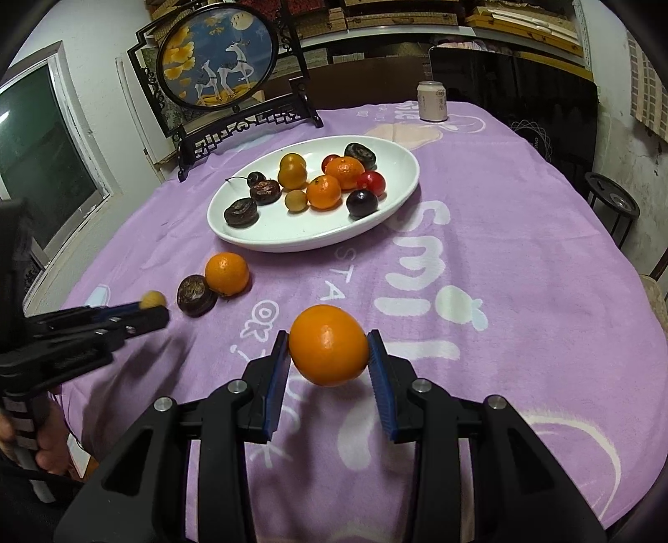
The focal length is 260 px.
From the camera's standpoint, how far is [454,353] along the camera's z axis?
5.57 inches

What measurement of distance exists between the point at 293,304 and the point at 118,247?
0.43m

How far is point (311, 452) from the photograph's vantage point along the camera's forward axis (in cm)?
12.0

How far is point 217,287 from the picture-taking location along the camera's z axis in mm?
205

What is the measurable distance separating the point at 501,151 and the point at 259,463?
0.47 meters

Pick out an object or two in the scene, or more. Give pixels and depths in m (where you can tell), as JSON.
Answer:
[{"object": "drink can", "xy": [431, 102], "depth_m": 0.419}, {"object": "black stand", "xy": [221, 62]}]

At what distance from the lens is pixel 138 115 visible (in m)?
0.96

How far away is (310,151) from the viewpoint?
1.213ft

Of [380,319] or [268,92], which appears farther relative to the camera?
[268,92]

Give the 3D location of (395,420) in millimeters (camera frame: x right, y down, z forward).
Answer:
(18, 42, 62)

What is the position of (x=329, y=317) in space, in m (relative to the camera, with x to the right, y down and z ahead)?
(-0.001, 0.019, 0.110)

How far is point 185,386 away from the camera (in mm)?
165

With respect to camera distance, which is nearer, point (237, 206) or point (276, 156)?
point (237, 206)

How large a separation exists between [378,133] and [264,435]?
49.5 cm

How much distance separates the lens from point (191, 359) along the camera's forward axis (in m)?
0.18

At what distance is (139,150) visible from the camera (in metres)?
1.06

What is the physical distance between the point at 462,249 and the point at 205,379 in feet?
0.77

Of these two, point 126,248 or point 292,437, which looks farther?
point 126,248
